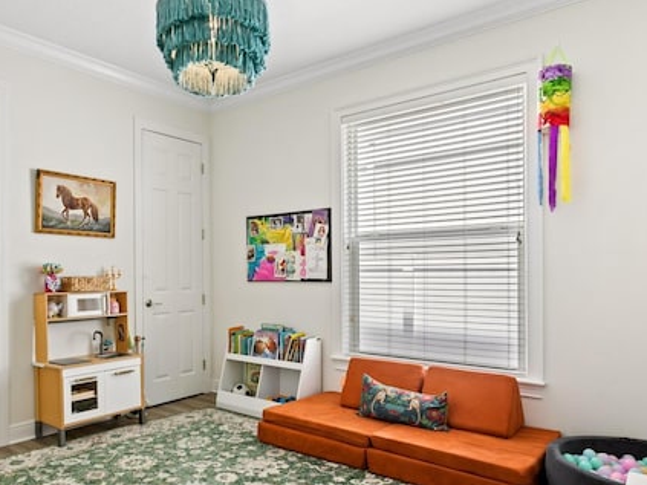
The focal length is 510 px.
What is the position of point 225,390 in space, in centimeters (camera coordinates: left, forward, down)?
(86, 430, 130)

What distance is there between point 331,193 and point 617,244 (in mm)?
1978

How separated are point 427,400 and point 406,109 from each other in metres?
2.06

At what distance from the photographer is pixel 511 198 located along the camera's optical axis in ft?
11.3

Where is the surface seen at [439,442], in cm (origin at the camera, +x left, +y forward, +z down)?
(-64, 286, 112)

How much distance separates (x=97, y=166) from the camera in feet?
13.0

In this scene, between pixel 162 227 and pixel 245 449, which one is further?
pixel 162 227

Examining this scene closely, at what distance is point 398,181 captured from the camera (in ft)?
12.8

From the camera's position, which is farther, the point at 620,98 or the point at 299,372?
the point at 299,372

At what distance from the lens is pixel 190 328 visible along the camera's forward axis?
15.4 ft

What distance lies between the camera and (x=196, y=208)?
4.86 metres

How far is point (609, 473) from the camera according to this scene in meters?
2.55

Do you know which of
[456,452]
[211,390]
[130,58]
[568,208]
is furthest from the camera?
[211,390]

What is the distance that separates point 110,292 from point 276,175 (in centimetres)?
175

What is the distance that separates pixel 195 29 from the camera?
7.02 ft

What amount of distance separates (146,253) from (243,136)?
144 cm

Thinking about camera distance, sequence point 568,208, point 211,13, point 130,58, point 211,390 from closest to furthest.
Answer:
point 211,13 → point 568,208 → point 130,58 → point 211,390

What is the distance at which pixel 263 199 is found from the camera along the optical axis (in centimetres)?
461

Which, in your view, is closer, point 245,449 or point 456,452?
point 456,452

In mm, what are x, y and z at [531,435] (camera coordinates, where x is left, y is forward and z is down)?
(-1207, 3083, 1138)

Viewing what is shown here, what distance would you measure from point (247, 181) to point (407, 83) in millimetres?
1685

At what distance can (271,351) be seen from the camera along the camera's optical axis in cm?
417

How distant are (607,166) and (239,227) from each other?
2.92m
